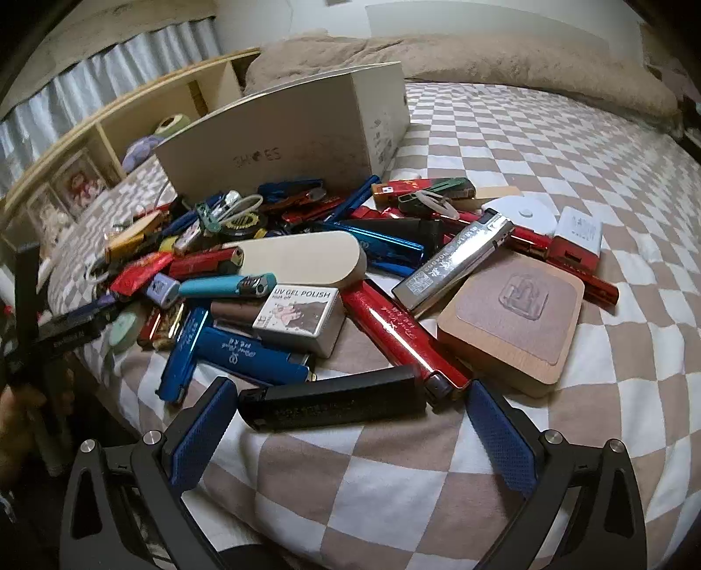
Tell me the width of the box at pixel (300, 317) in the real world. (in cm) Use a full sentence.
Side to side, the width of the box at pixel (300, 317) is about 4.2 centimeters.
